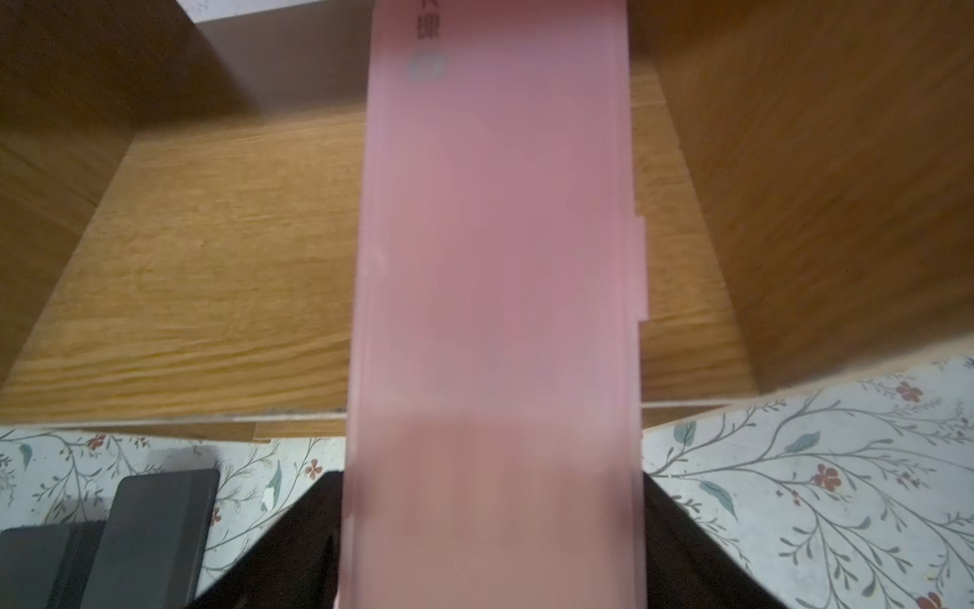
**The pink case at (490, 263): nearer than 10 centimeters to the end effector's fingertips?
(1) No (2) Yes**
2

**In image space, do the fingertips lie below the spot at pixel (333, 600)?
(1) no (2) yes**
1

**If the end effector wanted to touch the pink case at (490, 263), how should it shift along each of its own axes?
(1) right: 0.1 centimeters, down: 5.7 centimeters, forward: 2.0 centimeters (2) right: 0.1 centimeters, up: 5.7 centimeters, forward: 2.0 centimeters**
2

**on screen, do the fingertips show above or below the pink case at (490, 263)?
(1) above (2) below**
2

